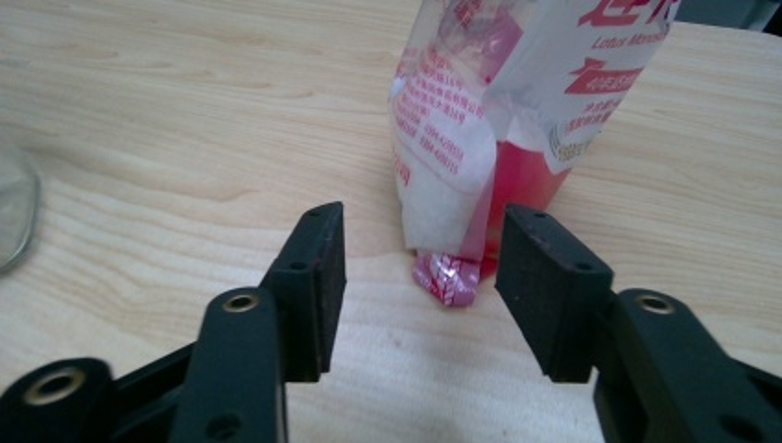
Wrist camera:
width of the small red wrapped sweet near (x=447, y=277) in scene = 2.6 cm.
